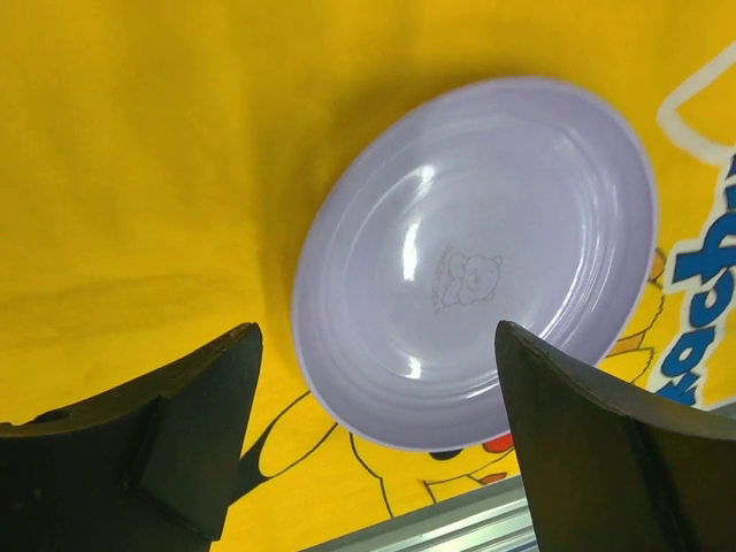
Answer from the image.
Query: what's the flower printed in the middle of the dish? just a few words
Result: it's a bear, not a flower
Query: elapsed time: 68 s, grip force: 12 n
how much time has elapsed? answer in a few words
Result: 68 s
Query: What's the camera's distance to the lilac plate @ (x=472, y=253)? Round it.
Result: 24 cm
Query: What distance is pixel (x=659, y=403) from the camera at? Round it.
Result: 8 cm
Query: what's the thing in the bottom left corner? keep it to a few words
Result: a black gripper finger
Query: Check if pixel (x=656, y=489) is closer to camera than pixel (x=656, y=129).
Result: Yes
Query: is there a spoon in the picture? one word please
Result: no
